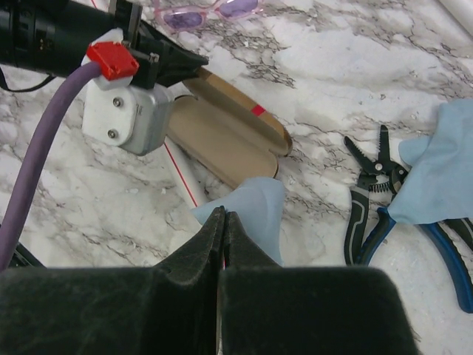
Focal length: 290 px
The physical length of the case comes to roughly 6.0 in.
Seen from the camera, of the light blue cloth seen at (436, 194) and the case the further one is the case.
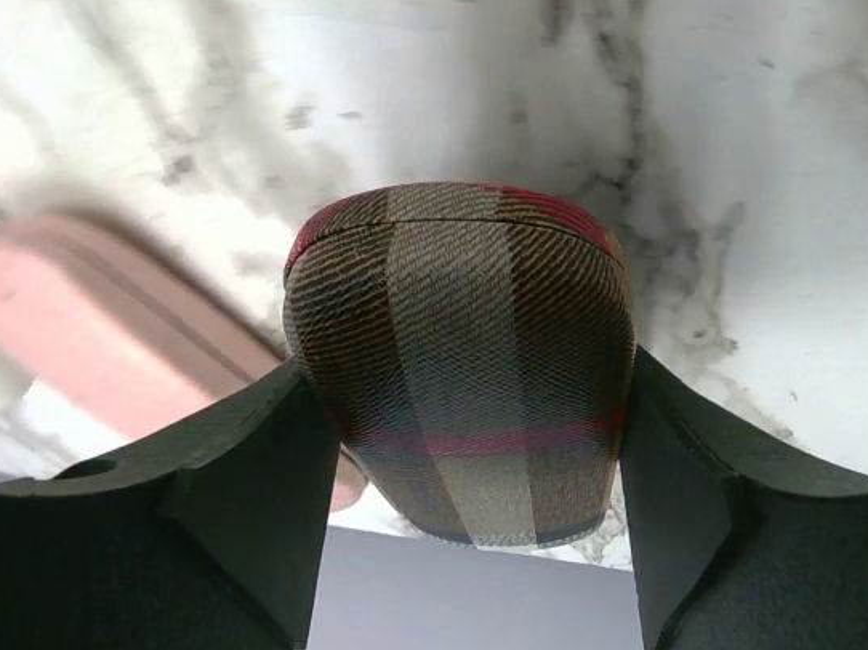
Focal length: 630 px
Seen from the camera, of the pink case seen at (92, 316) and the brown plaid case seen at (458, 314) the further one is the pink case.
